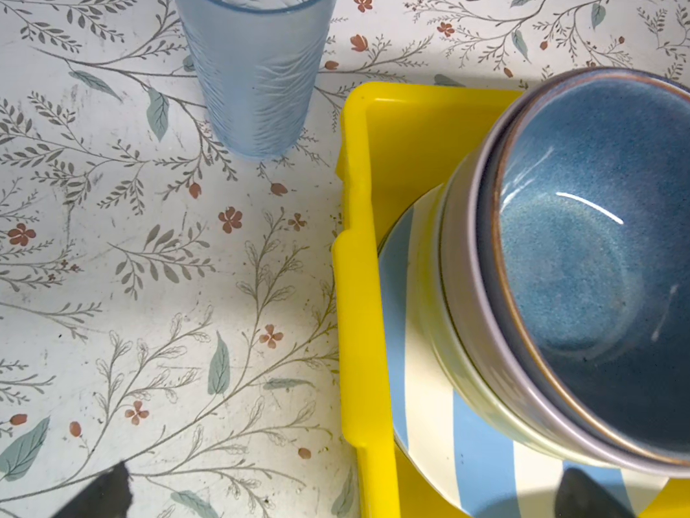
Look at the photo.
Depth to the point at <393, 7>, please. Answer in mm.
371
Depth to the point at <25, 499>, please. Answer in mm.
237
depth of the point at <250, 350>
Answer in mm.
278
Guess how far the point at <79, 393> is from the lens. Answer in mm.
254
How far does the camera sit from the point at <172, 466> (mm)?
253
